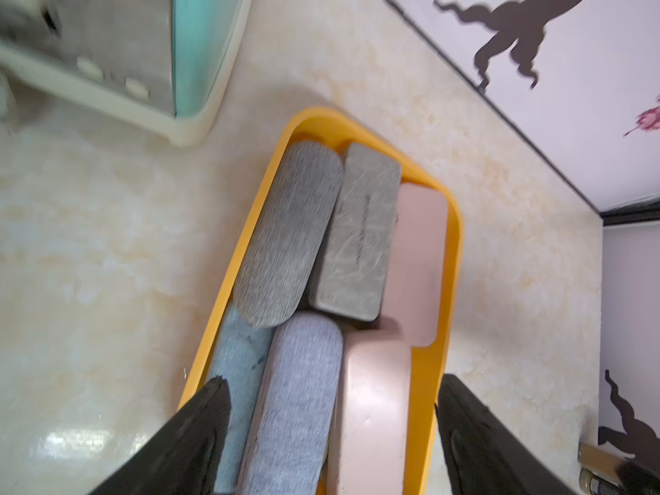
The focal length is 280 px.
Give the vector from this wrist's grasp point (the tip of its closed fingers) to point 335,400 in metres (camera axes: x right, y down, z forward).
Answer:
(0.006, 0.075, 0.145)

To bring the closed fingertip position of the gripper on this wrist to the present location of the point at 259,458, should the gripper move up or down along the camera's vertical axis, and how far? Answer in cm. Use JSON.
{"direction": "down", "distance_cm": 9.5}

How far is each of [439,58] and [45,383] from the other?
0.613 meters

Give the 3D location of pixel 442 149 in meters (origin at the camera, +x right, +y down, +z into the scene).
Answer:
(0.179, -0.147, 0.438)

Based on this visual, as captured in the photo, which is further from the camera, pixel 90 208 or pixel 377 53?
pixel 377 53

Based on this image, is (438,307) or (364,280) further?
(438,307)

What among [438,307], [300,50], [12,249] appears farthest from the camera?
[300,50]

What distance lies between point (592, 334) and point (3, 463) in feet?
2.969

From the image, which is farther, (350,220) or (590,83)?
(590,83)

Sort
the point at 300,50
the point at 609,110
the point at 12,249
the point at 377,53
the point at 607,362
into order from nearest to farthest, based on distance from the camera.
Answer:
the point at 12,249, the point at 300,50, the point at 377,53, the point at 609,110, the point at 607,362

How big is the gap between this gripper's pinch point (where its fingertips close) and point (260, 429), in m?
0.146

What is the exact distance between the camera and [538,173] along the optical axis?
57.5 cm

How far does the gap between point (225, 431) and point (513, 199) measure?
23.13 inches

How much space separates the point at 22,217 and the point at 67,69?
10.8 centimetres

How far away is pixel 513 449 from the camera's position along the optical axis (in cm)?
6.6

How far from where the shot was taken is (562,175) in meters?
0.673

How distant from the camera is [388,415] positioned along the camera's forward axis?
0.825 ft

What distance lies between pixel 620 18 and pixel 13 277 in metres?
0.772

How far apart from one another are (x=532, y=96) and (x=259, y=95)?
0.534 m

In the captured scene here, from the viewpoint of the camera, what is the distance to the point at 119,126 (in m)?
0.237

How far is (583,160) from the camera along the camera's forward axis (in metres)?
0.637

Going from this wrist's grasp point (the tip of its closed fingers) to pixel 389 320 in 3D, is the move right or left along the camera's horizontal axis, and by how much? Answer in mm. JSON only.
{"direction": "right", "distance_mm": 61}

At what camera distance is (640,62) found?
448 mm

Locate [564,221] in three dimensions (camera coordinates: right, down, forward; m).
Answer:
(0.511, -0.053, 0.606)

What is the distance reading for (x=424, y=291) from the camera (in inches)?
11.72

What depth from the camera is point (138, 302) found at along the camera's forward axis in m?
0.236

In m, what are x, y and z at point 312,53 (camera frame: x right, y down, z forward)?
(-0.022, -0.227, 0.338)
